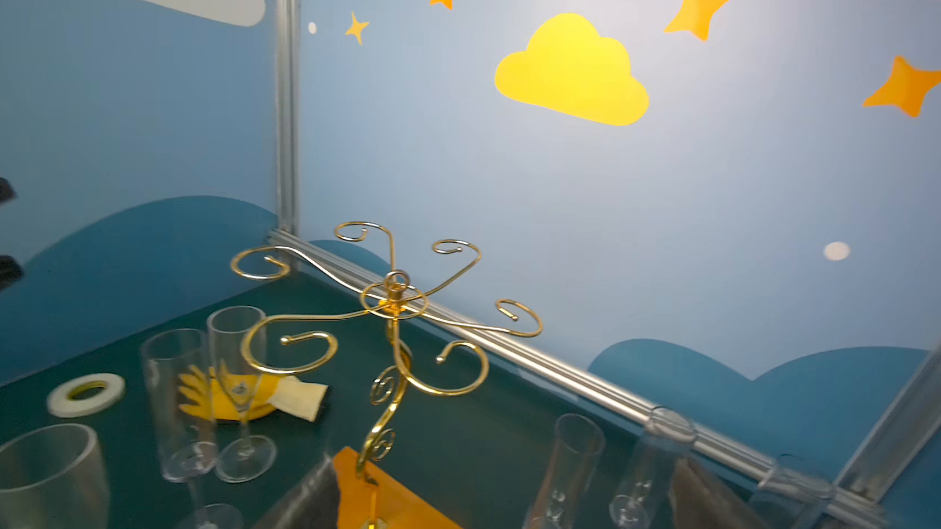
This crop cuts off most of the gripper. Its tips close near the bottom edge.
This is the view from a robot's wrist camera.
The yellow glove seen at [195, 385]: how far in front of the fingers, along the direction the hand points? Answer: Estimated 208 mm.
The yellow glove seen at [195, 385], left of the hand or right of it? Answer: For the yellow glove seen at [195, 385], it's left.
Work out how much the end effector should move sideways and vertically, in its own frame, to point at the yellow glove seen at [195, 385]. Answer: It's 288 mm to the left and 163 mm down in the gripper's frame.
